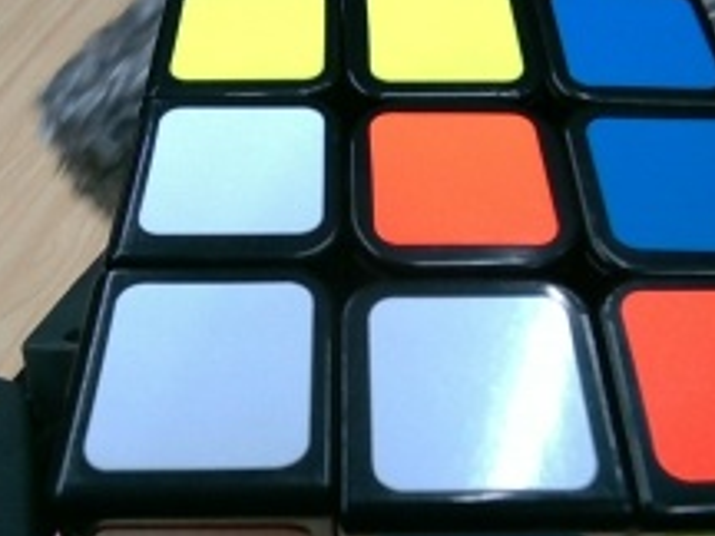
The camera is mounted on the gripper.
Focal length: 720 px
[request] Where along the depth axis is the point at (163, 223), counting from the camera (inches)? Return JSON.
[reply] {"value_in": 2.9}
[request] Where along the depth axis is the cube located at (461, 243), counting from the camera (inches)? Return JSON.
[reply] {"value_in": 2.9}
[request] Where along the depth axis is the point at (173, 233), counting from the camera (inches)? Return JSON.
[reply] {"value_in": 2.9}
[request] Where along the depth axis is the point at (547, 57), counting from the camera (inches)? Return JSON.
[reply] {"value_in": 3.4}
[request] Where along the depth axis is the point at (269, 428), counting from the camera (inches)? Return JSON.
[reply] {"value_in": 2.5}
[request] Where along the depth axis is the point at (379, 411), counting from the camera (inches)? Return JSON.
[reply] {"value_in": 2.5}
